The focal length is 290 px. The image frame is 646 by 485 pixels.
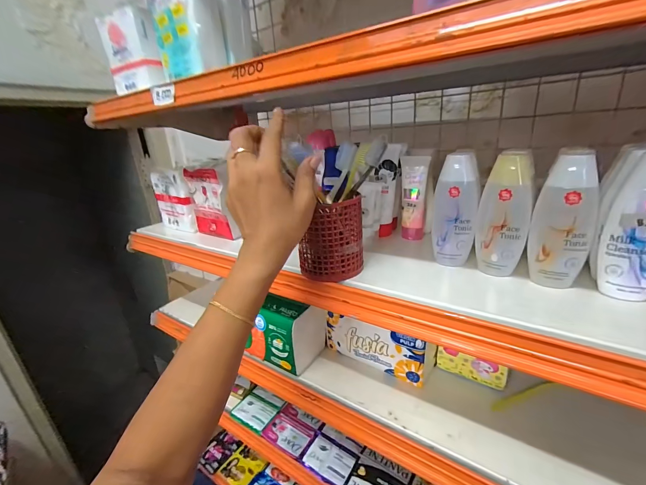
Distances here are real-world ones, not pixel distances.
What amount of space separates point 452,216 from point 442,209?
15mm

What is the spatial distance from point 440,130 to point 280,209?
0.47 m

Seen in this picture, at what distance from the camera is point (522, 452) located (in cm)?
36.8

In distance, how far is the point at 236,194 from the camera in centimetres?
25.9

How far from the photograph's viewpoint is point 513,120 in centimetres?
51.7

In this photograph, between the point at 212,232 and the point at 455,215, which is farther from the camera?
the point at 212,232

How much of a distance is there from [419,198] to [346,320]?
0.23 meters

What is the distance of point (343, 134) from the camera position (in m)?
0.71

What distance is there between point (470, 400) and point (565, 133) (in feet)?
1.70

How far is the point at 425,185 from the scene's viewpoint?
1.454 ft

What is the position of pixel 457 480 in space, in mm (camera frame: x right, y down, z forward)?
(158, 279, 351)

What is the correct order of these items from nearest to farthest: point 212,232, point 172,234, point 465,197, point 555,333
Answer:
1. point 555,333
2. point 465,197
3. point 212,232
4. point 172,234

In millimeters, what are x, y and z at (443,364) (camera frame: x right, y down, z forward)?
(190, 193, 470)

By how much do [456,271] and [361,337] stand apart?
182 mm

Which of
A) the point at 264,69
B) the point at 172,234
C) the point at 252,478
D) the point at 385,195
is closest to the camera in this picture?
the point at 264,69

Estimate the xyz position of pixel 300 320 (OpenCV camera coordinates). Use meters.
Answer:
(-0.036, 0.121, 0.459)

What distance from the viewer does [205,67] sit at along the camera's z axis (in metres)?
0.44

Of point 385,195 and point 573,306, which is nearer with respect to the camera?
point 573,306

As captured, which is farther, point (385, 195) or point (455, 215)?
point (385, 195)

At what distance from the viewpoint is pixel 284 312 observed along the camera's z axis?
471 mm

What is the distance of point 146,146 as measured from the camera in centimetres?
136.5

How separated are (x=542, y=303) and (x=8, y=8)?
1.49 metres

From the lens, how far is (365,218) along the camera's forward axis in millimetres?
438
